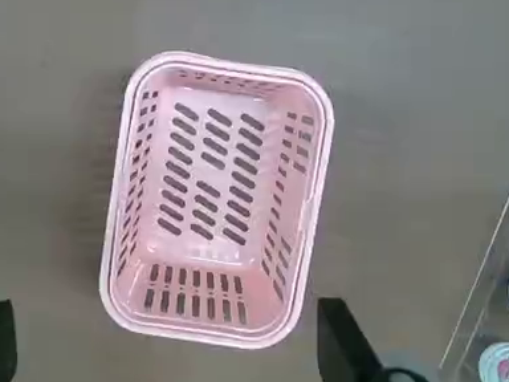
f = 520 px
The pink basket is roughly 20 cm across.
